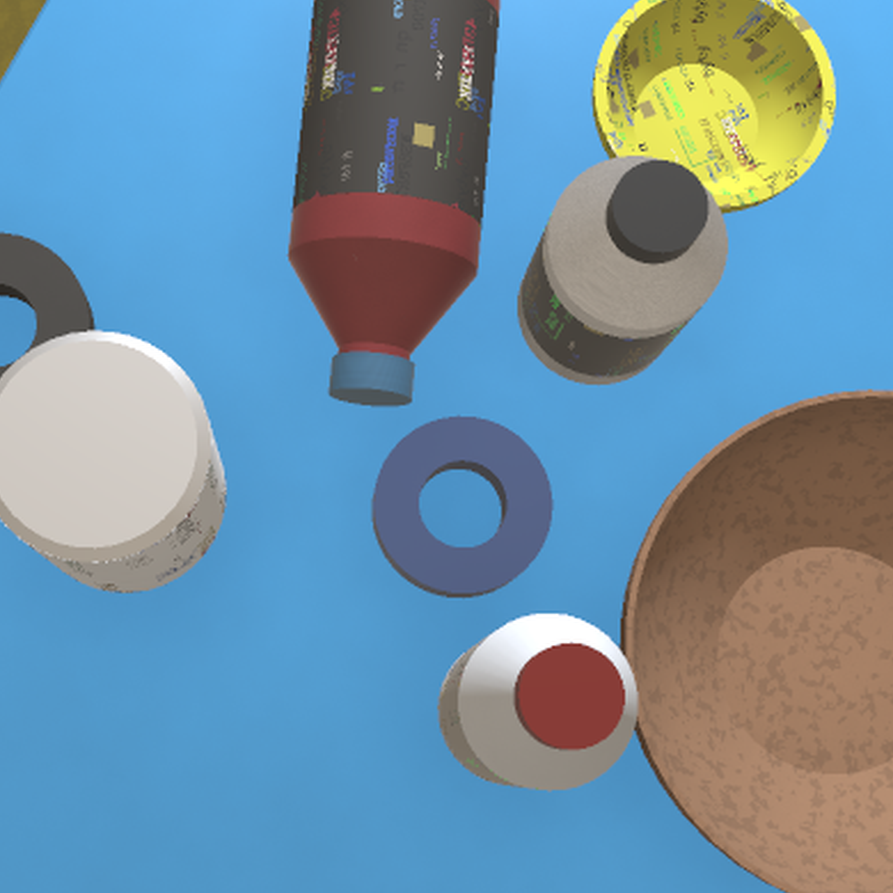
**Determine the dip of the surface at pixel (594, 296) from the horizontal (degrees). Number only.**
56

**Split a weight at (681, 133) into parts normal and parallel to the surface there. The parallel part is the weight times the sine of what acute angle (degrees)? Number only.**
0

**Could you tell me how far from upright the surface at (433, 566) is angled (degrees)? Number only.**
90

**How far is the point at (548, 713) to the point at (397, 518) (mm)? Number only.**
155

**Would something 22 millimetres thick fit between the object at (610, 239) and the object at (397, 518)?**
Yes.

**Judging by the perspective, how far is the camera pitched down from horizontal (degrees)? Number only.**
79

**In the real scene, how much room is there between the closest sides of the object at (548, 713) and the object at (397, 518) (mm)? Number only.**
16

